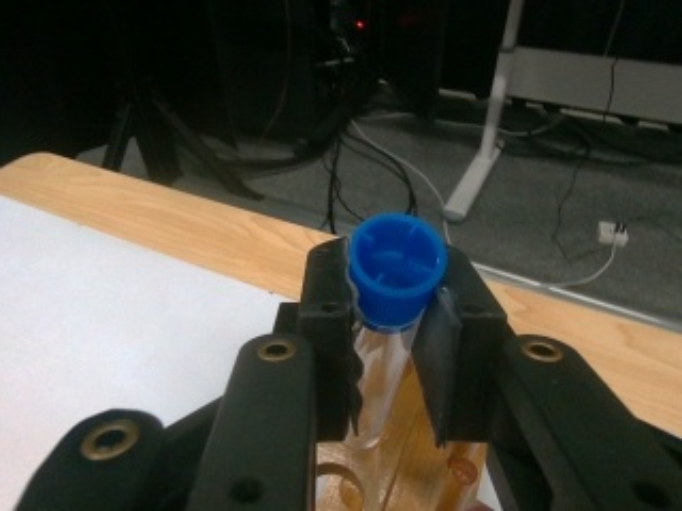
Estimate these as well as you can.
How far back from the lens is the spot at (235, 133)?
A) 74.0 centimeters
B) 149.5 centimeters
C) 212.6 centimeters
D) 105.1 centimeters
B)
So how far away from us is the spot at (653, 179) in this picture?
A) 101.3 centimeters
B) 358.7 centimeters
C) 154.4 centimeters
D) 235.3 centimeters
C)
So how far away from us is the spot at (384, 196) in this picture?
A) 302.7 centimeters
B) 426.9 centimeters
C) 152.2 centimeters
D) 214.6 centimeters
C)
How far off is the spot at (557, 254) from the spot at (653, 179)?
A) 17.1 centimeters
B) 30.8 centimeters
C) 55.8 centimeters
C)
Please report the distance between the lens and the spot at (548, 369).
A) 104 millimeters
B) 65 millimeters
B)
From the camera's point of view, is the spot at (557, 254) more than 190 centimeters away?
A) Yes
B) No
B)
